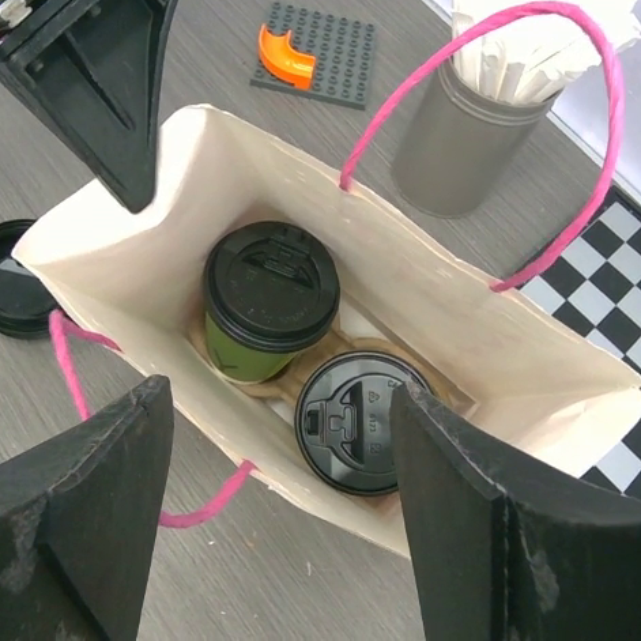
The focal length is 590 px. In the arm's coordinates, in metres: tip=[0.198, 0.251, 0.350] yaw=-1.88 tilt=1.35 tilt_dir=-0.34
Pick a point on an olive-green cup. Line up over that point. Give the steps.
Olive-green cup: at (268, 272)
Spot straight below the gripper: (224, 544)
Offset right in the image ≈ 0.012 m
Offset up in the image ≈ 0.129 m
Image right, in the arm's axes = (cos(yaw), sin(yaw)) = (cos(-1.88), sin(-1.88)) = (-0.304, -0.953)
Image up, in the arm's axes = (-sin(yaw), cos(yaw)) = (0.953, -0.304)
Move = offset right × image right + offset up × image up = 0.012 × (-0.304, -0.953) + 0.129 × (0.953, -0.304) = (0.119, -0.051) m
New position = tip + move = (0.198, 0.251) + (0.119, -0.051) = (0.317, 0.200) m
Length of the move = √(0.119² + (-0.051)²) = 0.129 m
Lined up before moving (within 0.02 m)? 0.129 ≥ 0.02, so no
